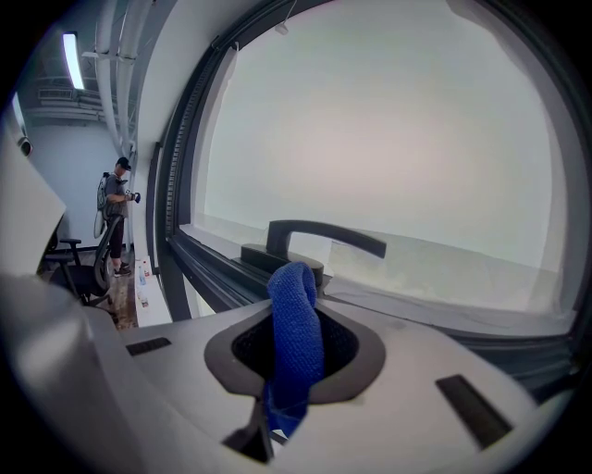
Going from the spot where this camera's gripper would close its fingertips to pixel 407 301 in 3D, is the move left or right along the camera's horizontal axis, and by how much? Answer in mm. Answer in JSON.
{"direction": "right", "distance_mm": 111}

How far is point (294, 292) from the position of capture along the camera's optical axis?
0.077 meters

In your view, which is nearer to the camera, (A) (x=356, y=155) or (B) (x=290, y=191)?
(A) (x=356, y=155)

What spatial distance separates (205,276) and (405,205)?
0.836ft

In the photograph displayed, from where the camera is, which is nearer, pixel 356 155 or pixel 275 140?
pixel 356 155

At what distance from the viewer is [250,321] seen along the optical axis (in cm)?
6.9

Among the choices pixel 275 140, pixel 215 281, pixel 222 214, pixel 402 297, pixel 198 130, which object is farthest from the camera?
pixel 198 130

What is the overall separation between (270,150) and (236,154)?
0.101m

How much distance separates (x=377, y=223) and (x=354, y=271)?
56 millimetres

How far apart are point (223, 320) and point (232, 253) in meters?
0.154

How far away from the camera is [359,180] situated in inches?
5.24

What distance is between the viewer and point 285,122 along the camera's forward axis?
179 mm

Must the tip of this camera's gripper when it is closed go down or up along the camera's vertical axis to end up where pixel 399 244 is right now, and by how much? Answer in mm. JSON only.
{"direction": "up", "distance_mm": 41}

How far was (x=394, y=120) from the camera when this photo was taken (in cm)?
10.4

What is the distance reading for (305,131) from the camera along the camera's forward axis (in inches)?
6.37

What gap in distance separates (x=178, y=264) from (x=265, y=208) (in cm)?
31.3

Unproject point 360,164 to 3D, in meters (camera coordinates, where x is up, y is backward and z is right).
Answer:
(0.072, -0.131, 0.065)

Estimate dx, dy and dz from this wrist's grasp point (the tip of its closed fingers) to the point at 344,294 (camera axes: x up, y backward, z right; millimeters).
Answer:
(-6, -15, 51)

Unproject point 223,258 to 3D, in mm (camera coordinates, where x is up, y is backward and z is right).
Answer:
(-37, -183, -106)

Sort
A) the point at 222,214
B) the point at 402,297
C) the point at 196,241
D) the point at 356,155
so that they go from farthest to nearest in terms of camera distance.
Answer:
the point at 222,214 → the point at 196,241 → the point at 356,155 → the point at 402,297

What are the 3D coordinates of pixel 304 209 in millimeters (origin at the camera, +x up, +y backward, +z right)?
(28, -170, 9)

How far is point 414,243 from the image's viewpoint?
10.8 cm

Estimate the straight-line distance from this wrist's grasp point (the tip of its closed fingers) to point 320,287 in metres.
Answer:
0.040

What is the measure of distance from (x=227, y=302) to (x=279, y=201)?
14.4 cm

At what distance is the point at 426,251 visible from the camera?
4.00 inches

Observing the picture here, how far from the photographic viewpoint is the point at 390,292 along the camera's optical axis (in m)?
0.120

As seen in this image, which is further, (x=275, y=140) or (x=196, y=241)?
(x=196, y=241)
